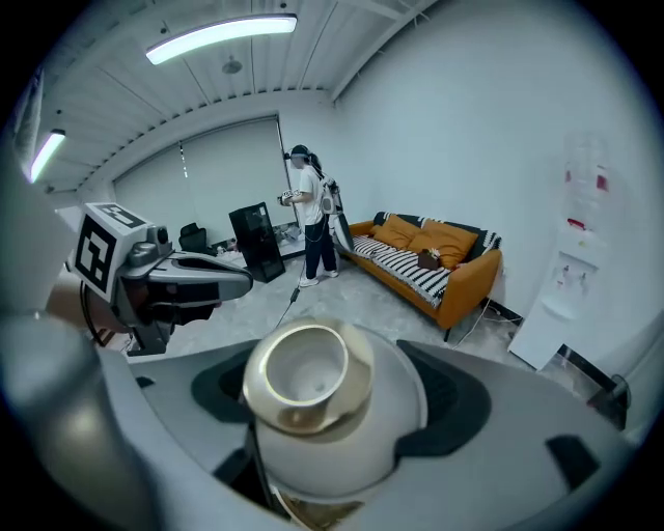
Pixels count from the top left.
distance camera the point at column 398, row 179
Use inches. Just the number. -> 67.6
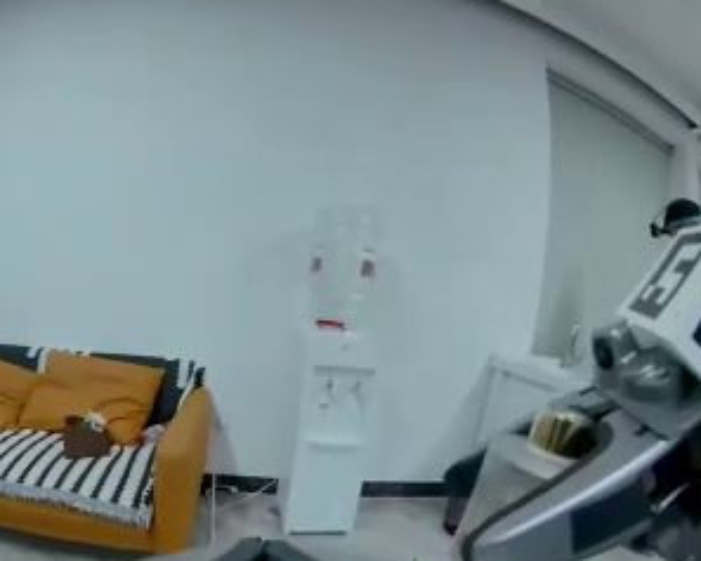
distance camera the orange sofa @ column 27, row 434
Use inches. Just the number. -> 35.3
